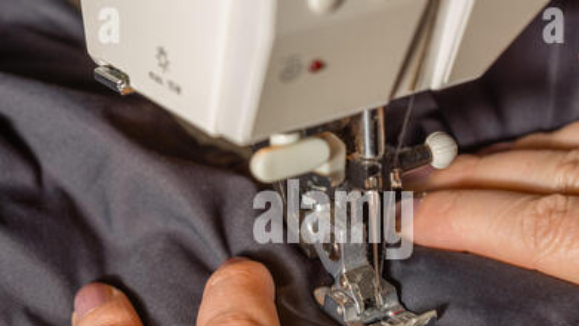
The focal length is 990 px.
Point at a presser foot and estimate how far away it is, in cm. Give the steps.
Pixel: (370, 311)
Edge pixels: (314, 294), (425, 325)
Size in the image = √((425 - 314)² + (325 - 294)²) = 115 px
Physical size ≈ 2.5 cm
Depth = focal length × physical size / size in the image = 990 × 2.5 / 115 = 21.5 cm
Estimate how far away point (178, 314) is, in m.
0.219
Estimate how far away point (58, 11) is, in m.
0.276
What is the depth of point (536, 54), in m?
0.278
